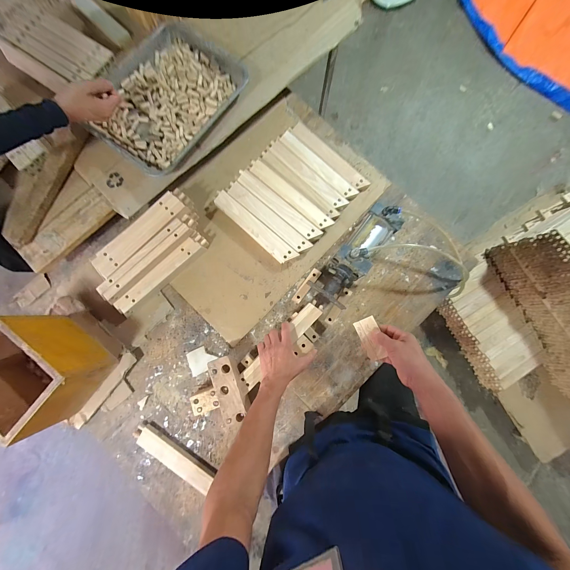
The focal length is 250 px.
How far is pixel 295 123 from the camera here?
758 mm

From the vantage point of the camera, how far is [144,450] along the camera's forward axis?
2.088ft

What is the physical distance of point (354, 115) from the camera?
1.512 metres

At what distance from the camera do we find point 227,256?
28.41 inches

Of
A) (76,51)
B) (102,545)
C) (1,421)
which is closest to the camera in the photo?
(1,421)

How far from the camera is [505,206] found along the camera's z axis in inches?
56.61

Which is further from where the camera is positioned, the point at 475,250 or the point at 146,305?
the point at 475,250

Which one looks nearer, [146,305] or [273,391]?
[273,391]

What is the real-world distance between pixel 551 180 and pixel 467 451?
1.815m

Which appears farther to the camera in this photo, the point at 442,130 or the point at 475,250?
the point at 442,130

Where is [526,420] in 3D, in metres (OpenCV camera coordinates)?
(1.150, 0.645, 1.184)

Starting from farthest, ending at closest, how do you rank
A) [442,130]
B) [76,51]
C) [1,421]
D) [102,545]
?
1. [442,130]
2. [102,545]
3. [76,51]
4. [1,421]

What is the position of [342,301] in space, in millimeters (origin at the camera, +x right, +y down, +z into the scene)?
(156, 46, 678)

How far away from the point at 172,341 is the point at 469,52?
222.9cm

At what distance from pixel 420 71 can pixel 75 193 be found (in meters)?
1.910

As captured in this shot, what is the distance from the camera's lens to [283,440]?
66.1 cm

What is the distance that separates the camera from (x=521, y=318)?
1165 mm

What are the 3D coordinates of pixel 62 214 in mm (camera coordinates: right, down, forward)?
(-585, -186, 653)

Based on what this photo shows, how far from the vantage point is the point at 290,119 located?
76.6 cm

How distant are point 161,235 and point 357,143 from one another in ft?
4.435

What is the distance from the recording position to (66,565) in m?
1.139

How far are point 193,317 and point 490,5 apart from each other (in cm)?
239.2

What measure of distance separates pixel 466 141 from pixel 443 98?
0.999 feet
